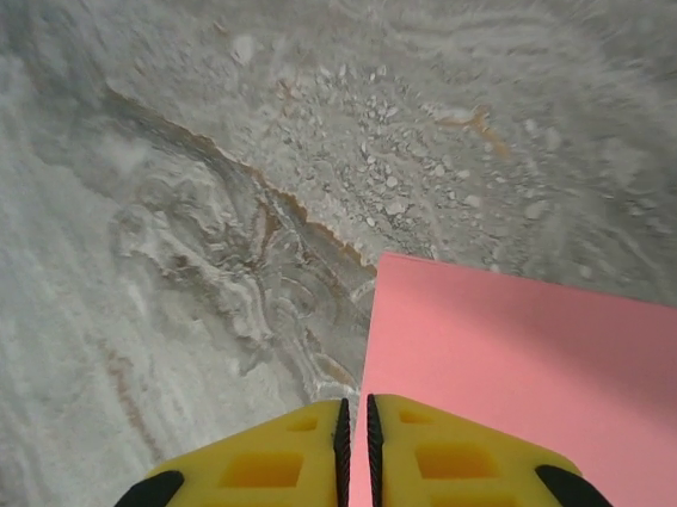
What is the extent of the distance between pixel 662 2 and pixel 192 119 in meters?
0.151

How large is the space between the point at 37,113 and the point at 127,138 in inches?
3.33

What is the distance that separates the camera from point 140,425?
8.36 inches

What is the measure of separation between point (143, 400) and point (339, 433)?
0.164 m

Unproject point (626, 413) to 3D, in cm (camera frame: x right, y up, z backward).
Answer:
(6.5, -3.6, -10.4)

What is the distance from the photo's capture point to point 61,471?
0.257m

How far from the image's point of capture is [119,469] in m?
0.224

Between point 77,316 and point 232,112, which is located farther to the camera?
point 77,316

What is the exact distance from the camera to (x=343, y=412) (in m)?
0.082

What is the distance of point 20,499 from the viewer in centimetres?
28.9

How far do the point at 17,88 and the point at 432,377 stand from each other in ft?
0.900

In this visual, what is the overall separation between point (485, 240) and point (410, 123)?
0.039 m

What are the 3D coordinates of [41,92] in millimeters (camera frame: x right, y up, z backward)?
(-156, 85, -246)

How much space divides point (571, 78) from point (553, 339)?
0.204 feet

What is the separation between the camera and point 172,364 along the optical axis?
196 millimetres

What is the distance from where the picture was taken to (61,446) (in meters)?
0.256

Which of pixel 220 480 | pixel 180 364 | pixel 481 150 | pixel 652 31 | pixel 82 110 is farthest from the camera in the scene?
pixel 82 110

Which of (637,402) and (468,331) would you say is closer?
(637,402)

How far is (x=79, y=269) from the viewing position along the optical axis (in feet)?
0.769

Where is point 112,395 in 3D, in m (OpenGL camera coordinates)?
(-0.106, -0.067, -0.224)

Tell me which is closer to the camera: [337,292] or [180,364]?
[337,292]

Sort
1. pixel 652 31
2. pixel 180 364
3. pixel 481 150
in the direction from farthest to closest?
pixel 180 364 > pixel 481 150 > pixel 652 31

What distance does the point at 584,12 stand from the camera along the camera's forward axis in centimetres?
10.3
